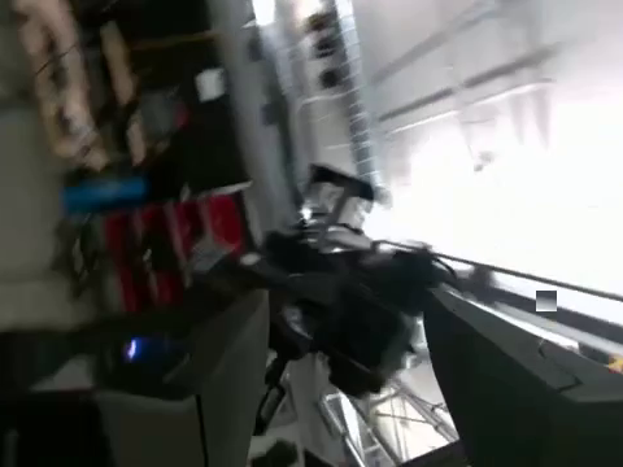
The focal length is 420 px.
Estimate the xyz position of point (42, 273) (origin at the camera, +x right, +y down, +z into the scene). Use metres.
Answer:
(-2.005, 0.295, 3.095)

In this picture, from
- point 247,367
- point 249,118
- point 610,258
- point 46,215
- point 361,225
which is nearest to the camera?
point 247,367

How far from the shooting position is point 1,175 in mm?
2814

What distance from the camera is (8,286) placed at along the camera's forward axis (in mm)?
2582

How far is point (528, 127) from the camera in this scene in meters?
2.53

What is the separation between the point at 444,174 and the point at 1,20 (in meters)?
2.89

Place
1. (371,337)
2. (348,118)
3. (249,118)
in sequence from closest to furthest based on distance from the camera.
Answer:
(371,337), (348,118), (249,118)

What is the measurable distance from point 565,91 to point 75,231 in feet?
13.13

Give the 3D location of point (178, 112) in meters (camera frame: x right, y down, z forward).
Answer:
(-1.413, -1.286, 4.453)

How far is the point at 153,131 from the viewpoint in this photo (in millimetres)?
4316

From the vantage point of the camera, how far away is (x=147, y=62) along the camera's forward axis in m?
4.33

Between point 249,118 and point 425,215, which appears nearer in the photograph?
point 425,215

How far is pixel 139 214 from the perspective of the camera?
4.18m

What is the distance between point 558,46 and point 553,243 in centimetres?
110.2

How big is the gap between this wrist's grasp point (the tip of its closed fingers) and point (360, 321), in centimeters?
17.4

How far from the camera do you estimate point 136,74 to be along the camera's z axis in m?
4.27

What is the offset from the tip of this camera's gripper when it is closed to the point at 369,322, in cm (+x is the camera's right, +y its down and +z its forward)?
(2.8, 3.8, 16.7)

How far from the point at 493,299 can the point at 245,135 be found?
3589 mm

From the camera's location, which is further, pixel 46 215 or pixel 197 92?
pixel 197 92

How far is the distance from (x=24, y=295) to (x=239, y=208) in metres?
2.31

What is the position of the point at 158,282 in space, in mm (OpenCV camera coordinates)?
(-1547, 494, 4243)

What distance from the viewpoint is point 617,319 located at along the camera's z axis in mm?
1262

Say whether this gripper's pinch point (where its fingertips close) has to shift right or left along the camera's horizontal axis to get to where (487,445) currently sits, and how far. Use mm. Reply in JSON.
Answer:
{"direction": "right", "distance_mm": 23}

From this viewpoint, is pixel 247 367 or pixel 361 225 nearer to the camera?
pixel 247 367

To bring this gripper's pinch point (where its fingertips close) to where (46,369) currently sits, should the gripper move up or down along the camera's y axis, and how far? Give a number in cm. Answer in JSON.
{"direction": "down", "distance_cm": 15.0}

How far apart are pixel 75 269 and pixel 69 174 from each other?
0.94m

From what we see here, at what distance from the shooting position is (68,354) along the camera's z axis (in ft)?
1.76
